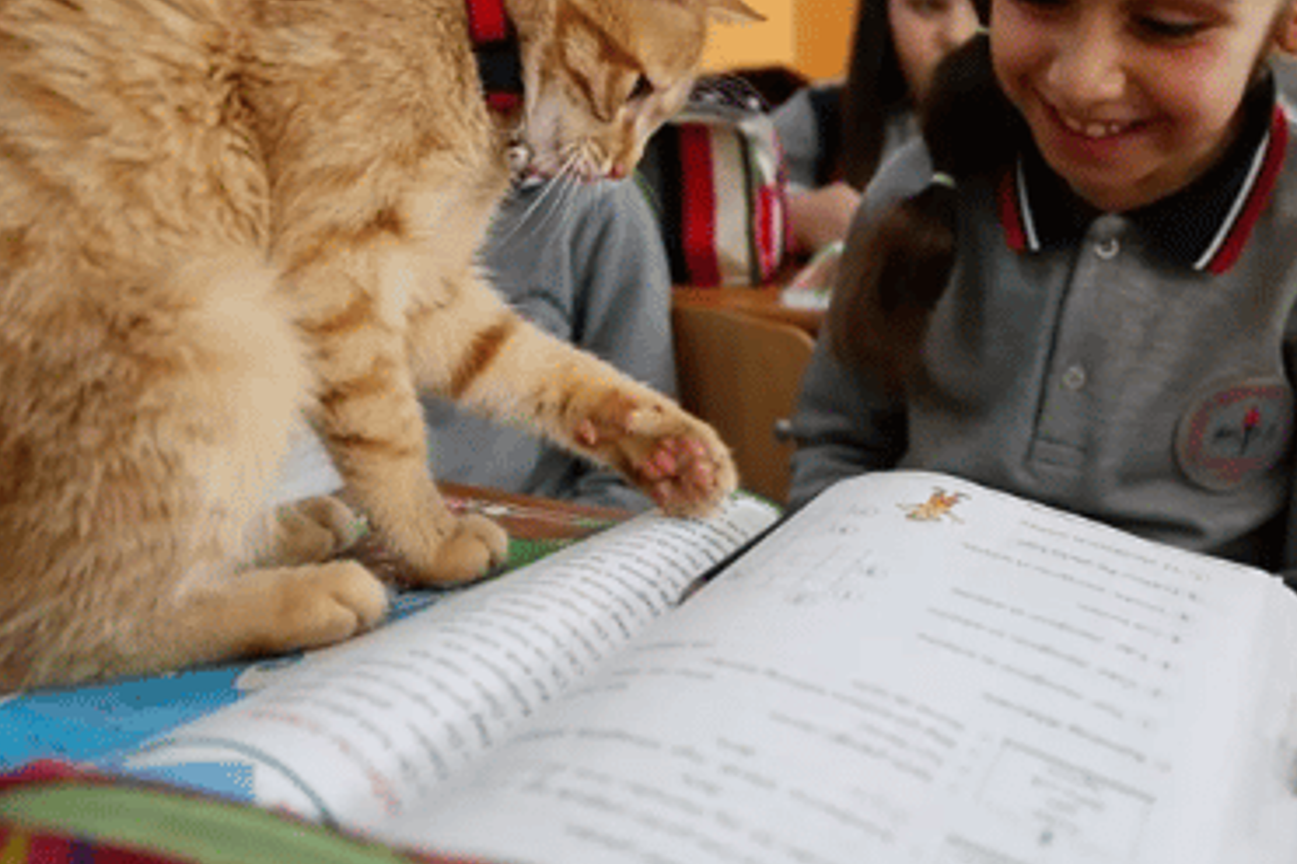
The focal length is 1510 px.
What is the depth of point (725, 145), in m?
1.169
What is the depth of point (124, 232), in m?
0.521
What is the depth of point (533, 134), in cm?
67.2
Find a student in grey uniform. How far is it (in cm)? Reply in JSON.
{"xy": [1183, 180], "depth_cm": 75.7}
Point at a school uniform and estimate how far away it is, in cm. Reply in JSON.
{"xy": [1176, 362], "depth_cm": 74.4}
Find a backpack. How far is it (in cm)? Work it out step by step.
Pixel: (718, 190)
Edge pixels: (711, 85), (728, 285)
Apparent size = √((728 − 711)² + (285 − 85)²) = 201 px
True size ≈ 15.6 cm
Distance from the camera = focal length × true size ÷ apparent size = 1510 × 15.6 ÷ 201 = 117.2 cm
